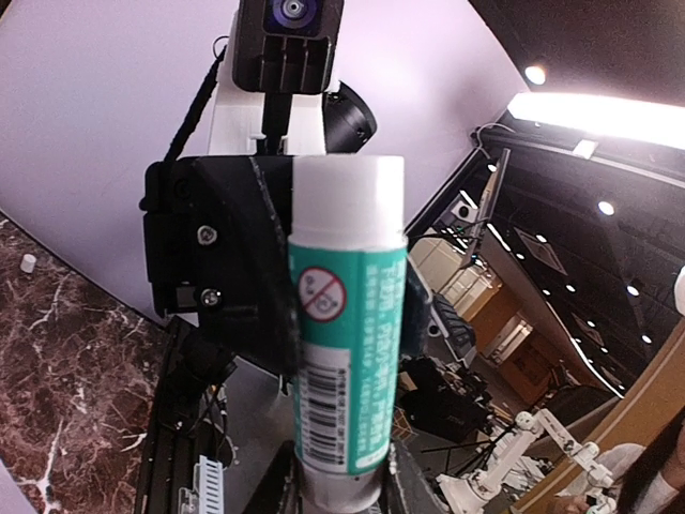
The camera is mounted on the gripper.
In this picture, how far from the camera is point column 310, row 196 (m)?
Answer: Point column 310, row 196 sits about 0.062 m away.
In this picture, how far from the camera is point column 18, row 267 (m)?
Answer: Point column 18, row 267 sits about 0.460 m away.
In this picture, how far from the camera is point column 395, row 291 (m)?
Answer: Point column 395, row 291 sits about 0.067 m away.
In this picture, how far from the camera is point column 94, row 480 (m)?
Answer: Point column 94, row 480 sits about 0.313 m away.
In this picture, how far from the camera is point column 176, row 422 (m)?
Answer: Point column 176, row 422 sits about 0.486 m away.
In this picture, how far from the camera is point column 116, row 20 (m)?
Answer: Point column 116, row 20 sits about 0.500 m away.
